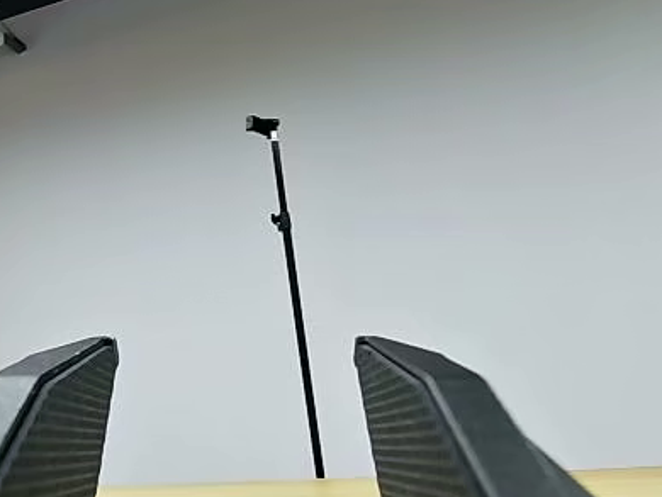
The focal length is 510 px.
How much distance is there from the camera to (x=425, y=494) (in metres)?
0.069

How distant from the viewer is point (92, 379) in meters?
0.080

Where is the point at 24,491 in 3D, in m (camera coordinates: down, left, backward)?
(0.030, 0.037, -0.055)

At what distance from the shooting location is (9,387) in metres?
0.063

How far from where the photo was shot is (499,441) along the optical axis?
0.209ft

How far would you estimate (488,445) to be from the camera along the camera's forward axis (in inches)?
2.48

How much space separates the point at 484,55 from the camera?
1874mm

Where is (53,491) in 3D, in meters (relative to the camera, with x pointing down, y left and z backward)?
(0.033, 0.038, -0.063)

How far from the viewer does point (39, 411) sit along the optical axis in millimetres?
61

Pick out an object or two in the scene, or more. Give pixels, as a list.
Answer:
- thin black stand (294, 307)

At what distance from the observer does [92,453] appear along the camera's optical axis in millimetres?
79
